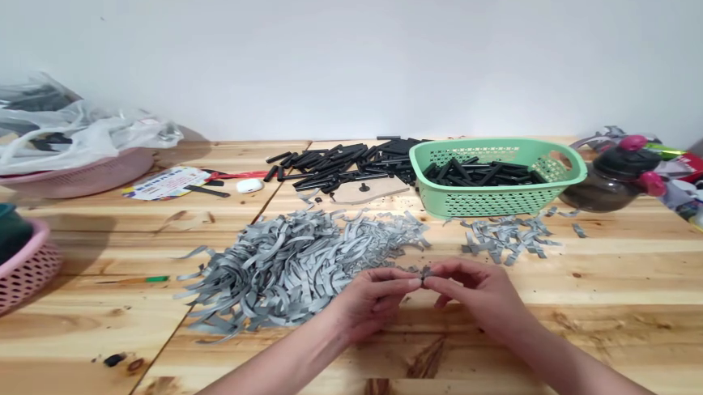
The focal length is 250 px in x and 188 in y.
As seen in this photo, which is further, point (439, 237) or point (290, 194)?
point (439, 237)

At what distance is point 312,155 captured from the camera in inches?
27.94

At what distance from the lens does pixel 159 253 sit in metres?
0.49

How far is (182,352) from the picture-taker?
13.33 inches

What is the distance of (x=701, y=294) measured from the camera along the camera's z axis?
10.03 inches

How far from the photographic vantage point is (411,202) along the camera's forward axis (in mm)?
501

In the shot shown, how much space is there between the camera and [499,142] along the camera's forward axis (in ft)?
1.55

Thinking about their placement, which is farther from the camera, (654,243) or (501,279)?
(654,243)

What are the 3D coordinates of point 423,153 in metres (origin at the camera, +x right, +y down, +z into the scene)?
(0.148, -0.119, 0.497)

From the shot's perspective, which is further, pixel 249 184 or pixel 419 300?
pixel 249 184

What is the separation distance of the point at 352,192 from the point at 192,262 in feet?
1.01

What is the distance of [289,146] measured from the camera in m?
0.78

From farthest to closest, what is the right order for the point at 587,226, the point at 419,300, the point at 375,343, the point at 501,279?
the point at 587,226 → the point at 419,300 → the point at 375,343 → the point at 501,279

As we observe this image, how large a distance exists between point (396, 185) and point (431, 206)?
4.98 inches

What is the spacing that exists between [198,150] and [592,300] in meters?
1.02

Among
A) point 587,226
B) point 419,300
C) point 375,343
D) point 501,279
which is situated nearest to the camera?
point 501,279

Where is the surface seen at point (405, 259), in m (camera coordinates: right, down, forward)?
(0.087, 0.131, 0.385)

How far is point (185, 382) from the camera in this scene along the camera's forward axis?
0.31m

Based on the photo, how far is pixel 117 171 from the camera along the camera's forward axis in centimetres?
67.1

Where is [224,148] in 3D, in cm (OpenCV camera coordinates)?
(-36.4, -19.2, 84.0)

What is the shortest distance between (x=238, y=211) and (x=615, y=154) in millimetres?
689

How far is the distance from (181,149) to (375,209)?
2.315ft

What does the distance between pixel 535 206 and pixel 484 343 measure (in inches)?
11.52
